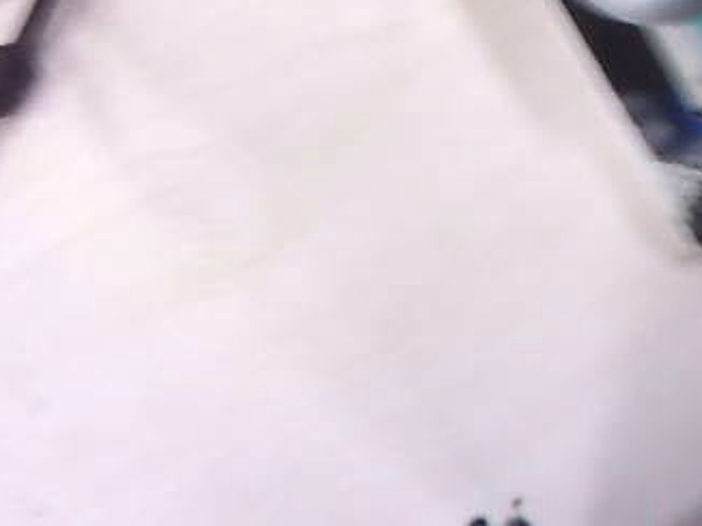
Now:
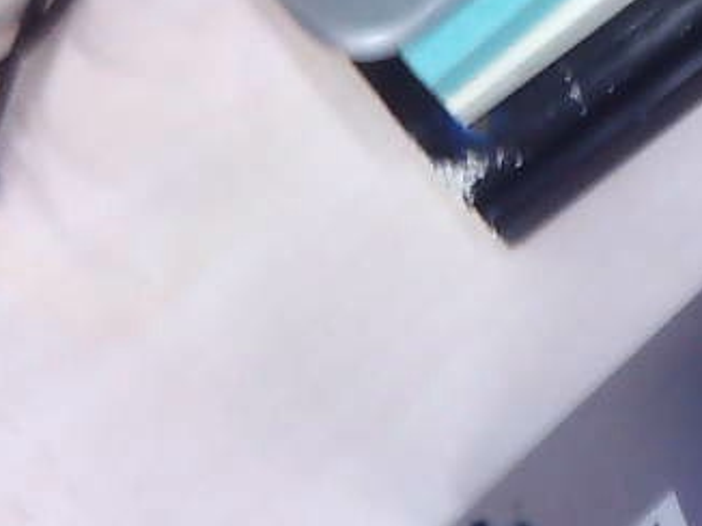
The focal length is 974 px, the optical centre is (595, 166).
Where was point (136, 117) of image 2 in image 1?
[234, 24]
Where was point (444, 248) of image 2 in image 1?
[614, 248]
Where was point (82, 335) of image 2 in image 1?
[139, 291]
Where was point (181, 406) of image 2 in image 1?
[262, 397]
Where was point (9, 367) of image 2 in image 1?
[37, 319]
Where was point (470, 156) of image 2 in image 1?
out of view
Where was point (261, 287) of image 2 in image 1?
[379, 263]
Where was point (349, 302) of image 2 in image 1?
[489, 297]
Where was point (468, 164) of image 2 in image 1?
out of view
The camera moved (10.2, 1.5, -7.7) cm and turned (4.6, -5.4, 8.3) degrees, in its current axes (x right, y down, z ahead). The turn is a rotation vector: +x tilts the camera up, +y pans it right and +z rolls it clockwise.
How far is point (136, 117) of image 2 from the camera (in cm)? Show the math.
Same point in image 1: (234, 24)
Lens distortion: small
Without the rotation = (234, 24) rotated by (-4.6, 5.4, -8.3) degrees = (326, 151)
Shift in x = 326 − 136 = 190 px
Pixels from centre = 326 − 595 = -269 px
Depth = (focal length × move right − pixels from centre × move ahead) ÷ shift = (974 × 10.2 − (-269) × (-7.7)) ÷ 190 = (9934.8 − 2071.3) ÷ 190 = 7863.5 ÷ 190 = 41.4 cm
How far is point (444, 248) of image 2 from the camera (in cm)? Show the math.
Same point in image 1: (614, 248)
Lens distortion: small
Without the rotation = (614, 248) rotated by (-4.6, 5.4, -8.3) degrees = (724, 318)
Shift in x = 724 − 444 = 280 px
Pixels from centre = 724 − 595 = 129 px
Depth = (focal length × move right − pixels from centre × move ahead) ÷ shift = (974 × 10.2 − 129 × (-7.7)) ÷ 280 = (9934.8 − (-993.3)) ÷ 280 = 10928.1 ÷ 280 = 39.0 cm
